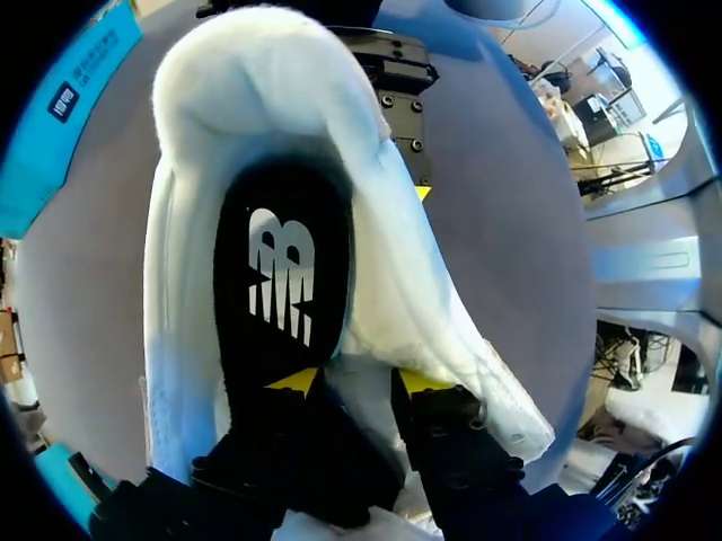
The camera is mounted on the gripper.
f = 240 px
A string stretched from the spot at pixel <504, 322> to the spot at pixel <458, 220> would measure 8.6 centimeters.
Relative to the camera, the spot at pixel <494, 154> sits at a depth of 16.4 centimeters.
Relative to the camera, the spot at pixel <552, 240> sits at a depth of 17.1 centimeters.
